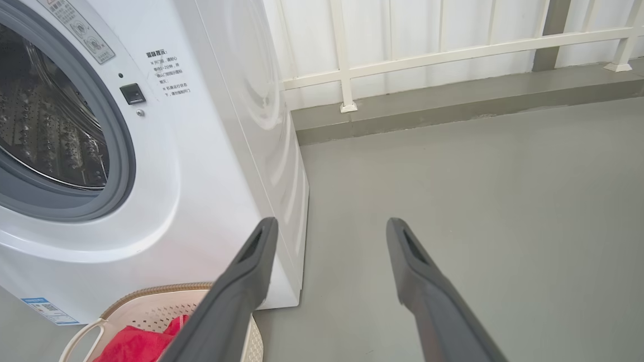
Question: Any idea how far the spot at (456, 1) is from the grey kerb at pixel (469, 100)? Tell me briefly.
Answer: That's roughly 348 millimetres.

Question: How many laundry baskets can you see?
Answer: Just one.

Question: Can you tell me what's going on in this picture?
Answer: A two-fingered gripper is held over a bare floor beside a front-loading laundry appliance, with a basket holding some fabric at the bottom and a pale railing at the back.

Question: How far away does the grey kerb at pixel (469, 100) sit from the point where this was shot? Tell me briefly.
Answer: Close to 1004 millimetres.

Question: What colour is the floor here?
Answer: The floor is grey.

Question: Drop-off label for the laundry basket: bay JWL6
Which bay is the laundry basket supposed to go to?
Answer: Bay JWL6

